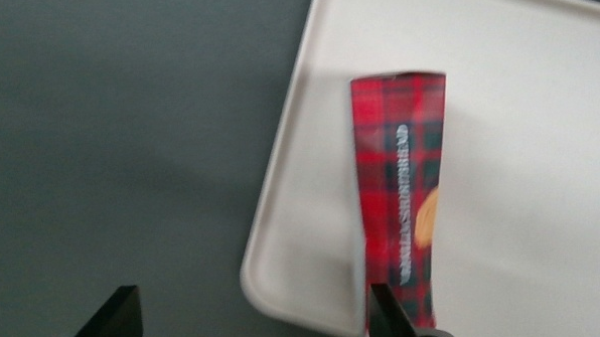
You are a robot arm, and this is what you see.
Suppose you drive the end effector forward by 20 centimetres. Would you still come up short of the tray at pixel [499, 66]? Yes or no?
No.

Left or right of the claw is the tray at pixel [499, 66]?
Right.

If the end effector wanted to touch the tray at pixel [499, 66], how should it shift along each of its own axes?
15.6 centimetres right, then 9.8 centimetres up, then 10.7 centimetres forward.

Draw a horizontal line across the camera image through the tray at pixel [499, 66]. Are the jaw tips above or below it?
Below.

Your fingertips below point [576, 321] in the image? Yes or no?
No.

